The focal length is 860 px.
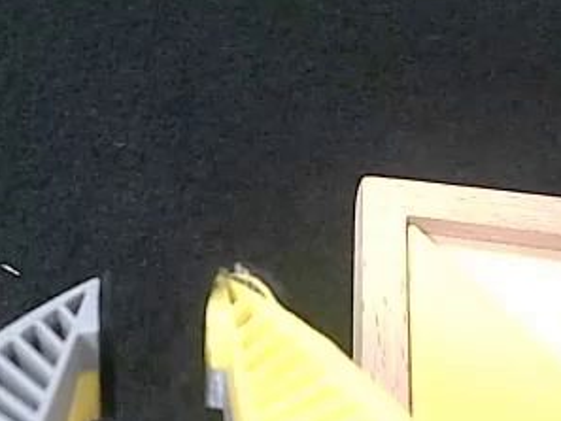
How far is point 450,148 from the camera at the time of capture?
0.209 metres

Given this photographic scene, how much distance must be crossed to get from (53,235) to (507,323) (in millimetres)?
98

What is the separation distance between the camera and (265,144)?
0.205m

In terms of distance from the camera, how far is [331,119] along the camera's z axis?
21.0cm

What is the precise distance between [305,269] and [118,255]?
41 mm

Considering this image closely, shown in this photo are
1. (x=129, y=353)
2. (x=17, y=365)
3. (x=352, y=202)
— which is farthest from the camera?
(x=352, y=202)

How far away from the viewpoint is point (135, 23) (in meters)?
0.219

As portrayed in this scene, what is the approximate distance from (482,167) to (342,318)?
51 millimetres

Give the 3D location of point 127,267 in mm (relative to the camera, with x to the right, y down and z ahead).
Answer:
(-34, 13, 188)

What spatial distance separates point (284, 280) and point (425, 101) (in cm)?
6.0

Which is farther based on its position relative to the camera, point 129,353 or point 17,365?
point 129,353

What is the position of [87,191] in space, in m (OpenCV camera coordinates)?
(-0.044, -0.004, 0.196)

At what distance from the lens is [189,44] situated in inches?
8.55

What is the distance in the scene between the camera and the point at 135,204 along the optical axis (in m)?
0.195

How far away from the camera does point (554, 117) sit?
0.707ft

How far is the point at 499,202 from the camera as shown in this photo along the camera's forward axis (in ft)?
0.652

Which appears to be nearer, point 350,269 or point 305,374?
point 305,374

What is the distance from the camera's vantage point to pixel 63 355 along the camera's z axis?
0.108 metres

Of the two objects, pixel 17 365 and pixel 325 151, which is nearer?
pixel 17 365

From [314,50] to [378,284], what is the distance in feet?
0.214

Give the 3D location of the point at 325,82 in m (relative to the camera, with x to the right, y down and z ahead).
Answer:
(0.011, -0.032, 0.215)

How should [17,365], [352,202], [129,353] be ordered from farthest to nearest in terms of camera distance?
[352,202] → [129,353] → [17,365]

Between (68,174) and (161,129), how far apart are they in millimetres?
25
